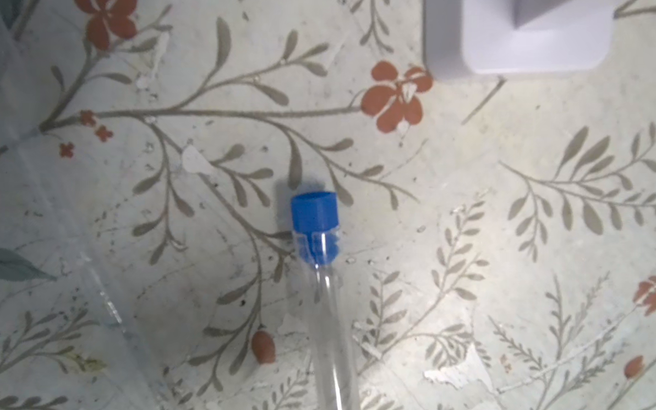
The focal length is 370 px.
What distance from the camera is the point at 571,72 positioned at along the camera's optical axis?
0.316 feet

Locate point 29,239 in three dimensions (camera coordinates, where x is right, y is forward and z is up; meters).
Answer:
(-0.082, 0.105, -0.009)

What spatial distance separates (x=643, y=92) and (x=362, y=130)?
8.2cm

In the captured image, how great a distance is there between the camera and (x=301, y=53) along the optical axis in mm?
102

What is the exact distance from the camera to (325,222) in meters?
0.096

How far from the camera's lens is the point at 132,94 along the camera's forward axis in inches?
3.99

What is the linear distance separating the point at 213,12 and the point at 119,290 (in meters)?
0.076

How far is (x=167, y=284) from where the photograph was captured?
0.357 feet

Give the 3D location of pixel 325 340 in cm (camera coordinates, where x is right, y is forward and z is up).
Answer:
(-0.1, 11.4, -4.0)

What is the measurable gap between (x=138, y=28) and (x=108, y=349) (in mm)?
85

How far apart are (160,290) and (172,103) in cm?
5.0

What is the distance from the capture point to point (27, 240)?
0.105m

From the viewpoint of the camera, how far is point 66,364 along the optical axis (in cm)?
11.1

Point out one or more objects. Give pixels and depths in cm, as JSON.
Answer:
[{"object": "blue-capped test tube", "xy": [329, 332], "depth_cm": 11.3}]

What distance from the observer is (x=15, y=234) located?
4.13 inches
